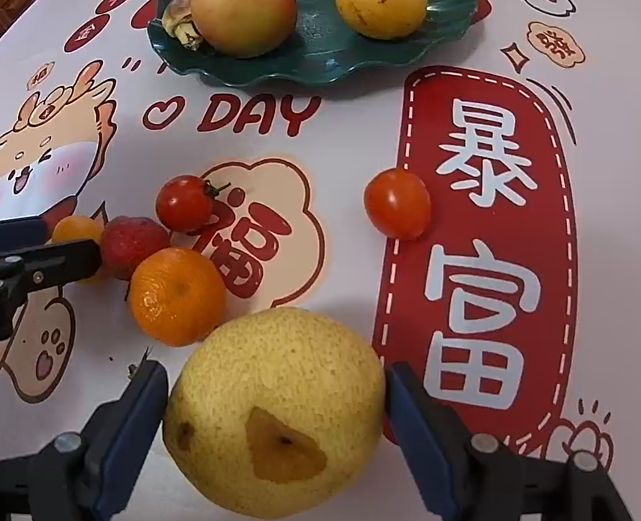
Which is the more distant of the spot at column 112, row 36 and the spot at column 290, row 191?
spot at column 112, row 36
Which is the more distant of the spot at column 414, row 153 and the spot at column 420, row 513?
spot at column 414, row 153
Which is the more distant of the spot at column 334, row 220 and the spot at column 196, row 308?
spot at column 334, row 220
